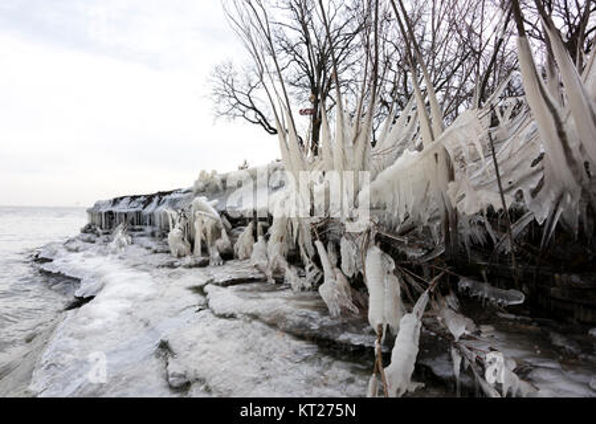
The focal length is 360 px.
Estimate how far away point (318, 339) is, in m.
1.936
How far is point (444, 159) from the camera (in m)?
1.816
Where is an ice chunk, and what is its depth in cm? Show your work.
Location: (405, 351)
Opposite edges: (396, 396), (424, 292)
Apparent size = √((424 - 396)² + (396 - 292)²) = 108 px
Actual size ≈ 42.0 cm
Distance from the camera = focal length · actual size / apparent size = 360 · 42.0 / 108 = 140.0 cm
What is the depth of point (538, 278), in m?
1.961
